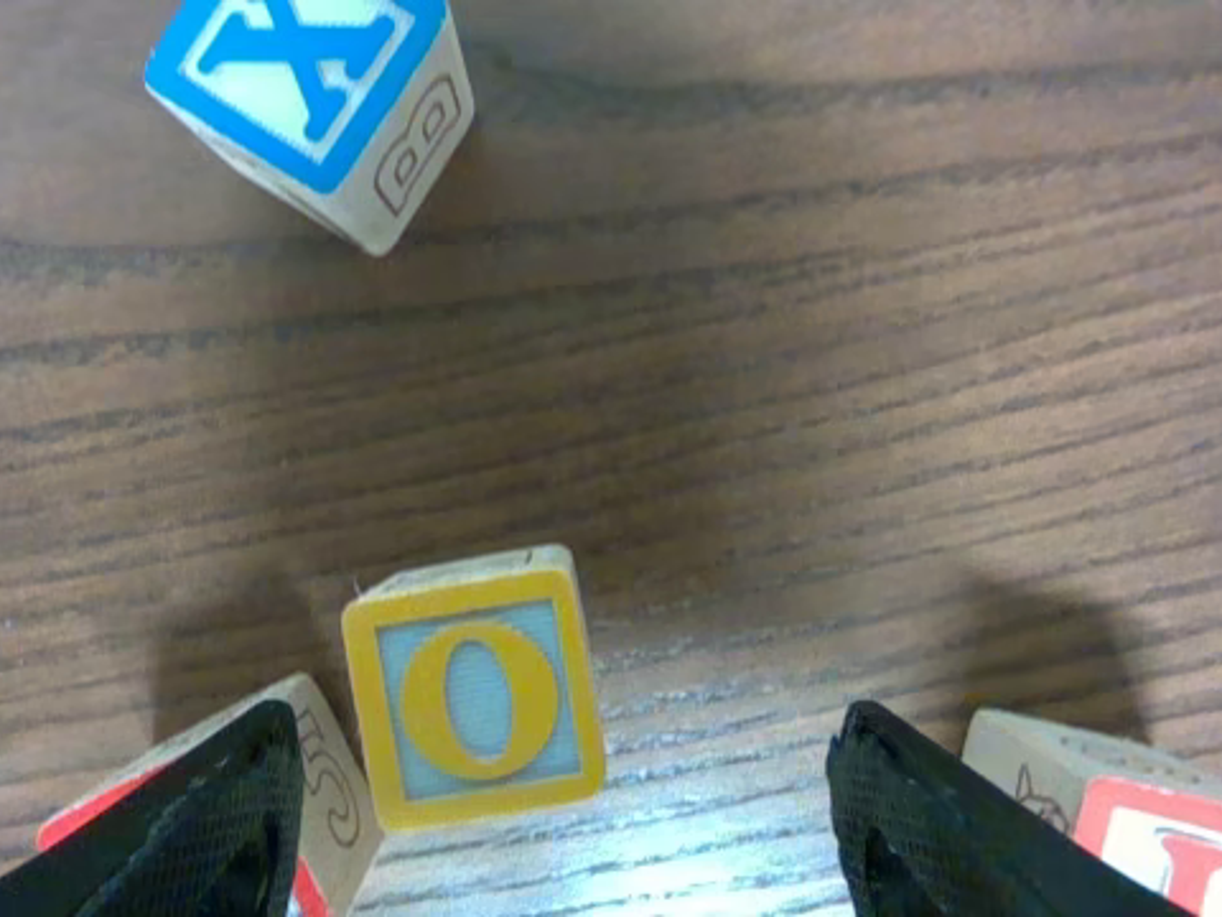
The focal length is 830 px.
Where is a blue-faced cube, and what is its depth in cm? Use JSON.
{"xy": [464, 635], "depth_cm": 10.2}
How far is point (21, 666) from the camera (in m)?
0.134
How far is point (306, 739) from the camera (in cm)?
11.9
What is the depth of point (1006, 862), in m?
0.060
